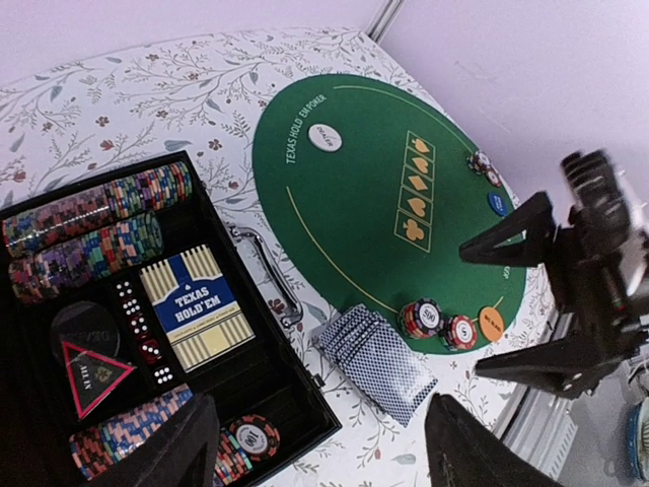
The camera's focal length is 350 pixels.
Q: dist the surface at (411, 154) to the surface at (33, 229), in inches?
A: 19.5 inches.
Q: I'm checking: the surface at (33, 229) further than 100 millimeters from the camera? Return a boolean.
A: True
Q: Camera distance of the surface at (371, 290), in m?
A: 0.368 meters.
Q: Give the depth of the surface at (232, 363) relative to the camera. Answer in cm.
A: 26.5 centimeters.
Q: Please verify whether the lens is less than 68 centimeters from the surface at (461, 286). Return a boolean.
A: True
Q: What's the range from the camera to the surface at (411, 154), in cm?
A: 51.6 centimeters.
